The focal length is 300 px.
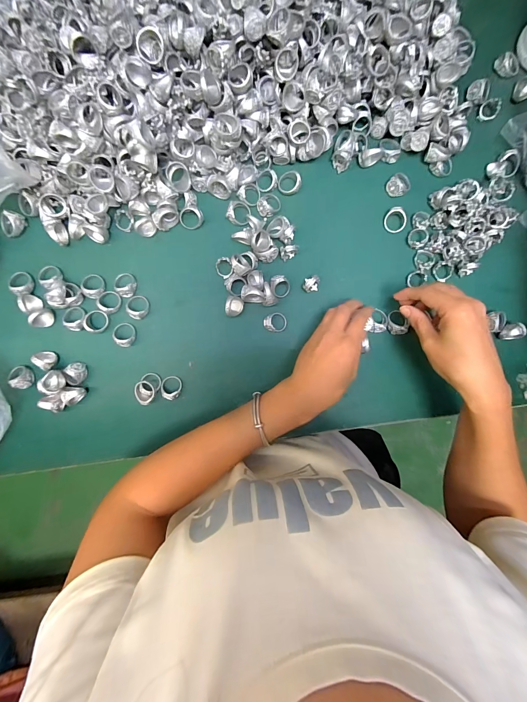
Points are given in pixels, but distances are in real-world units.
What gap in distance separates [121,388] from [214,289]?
167mm

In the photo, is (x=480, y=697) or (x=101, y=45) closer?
(x=480, y=697)

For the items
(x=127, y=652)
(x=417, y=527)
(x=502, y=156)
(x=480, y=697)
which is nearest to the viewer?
(x=480, y=697)

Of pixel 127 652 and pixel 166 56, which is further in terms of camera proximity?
pixel 166 56

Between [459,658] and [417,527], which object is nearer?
[459,658]

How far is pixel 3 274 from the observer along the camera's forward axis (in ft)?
1.205

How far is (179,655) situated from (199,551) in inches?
2.02

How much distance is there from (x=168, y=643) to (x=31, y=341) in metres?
0.350

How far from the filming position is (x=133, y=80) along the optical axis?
297 millimetres

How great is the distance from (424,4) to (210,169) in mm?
285

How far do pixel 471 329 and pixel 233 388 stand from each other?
0.256m

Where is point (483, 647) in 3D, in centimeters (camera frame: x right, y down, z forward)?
(11.8, 15.9, 16.0)

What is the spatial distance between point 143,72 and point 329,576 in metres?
0.455

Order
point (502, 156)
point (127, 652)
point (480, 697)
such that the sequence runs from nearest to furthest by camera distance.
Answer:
point (480, 697)
point (127, 652)
point (502, 156)

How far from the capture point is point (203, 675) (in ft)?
0.483

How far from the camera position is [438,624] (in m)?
0.166

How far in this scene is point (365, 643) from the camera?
0.161 meters

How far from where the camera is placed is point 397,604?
17.4cm

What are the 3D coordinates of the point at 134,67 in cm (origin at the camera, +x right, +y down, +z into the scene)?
(-12.7, -27.8, 29.4)

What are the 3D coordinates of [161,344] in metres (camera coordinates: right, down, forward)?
(-0.126, -0.008, 0.372)

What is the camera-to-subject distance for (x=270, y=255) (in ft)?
1.184

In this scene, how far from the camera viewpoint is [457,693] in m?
0.145

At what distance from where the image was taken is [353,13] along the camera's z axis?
1.053ft
